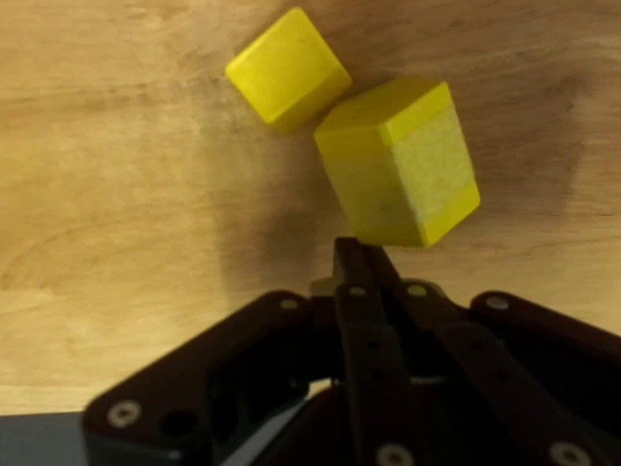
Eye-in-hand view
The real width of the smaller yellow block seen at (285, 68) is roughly 28 mm.
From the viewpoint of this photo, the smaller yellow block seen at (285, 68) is 139 mm away.
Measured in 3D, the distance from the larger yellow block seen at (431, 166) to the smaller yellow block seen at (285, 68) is 50 mm.
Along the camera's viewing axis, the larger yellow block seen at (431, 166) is 126 mm out.
